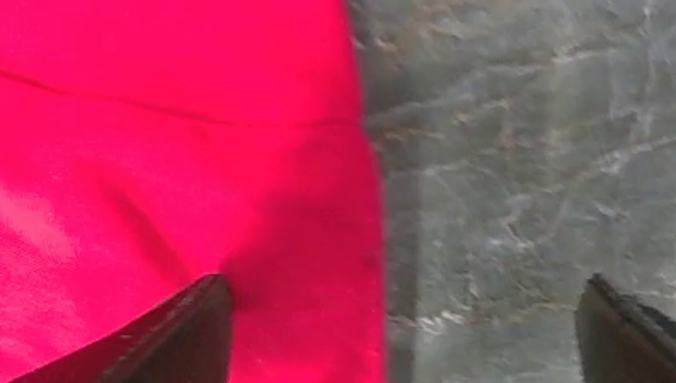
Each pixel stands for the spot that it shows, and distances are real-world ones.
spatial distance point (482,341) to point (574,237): 3.1cm
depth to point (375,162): 15.2cm
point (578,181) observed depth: 14.8cm
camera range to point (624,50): 14.1cm
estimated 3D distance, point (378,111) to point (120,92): 5.2cm
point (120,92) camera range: 15.3cm
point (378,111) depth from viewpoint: 15.0cm
